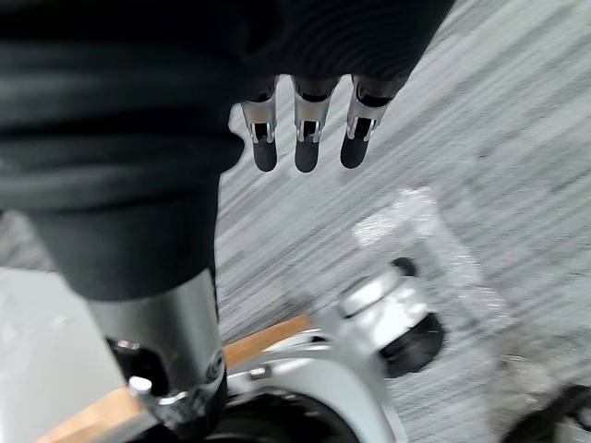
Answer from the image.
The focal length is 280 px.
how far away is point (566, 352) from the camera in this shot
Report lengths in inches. ~20.0 in
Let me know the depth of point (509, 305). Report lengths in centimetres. ~54.8 cm
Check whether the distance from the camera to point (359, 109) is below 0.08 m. no
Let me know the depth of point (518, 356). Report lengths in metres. ~0.539 m
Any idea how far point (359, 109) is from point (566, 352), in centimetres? ~67.3 cm
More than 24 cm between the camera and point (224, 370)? no
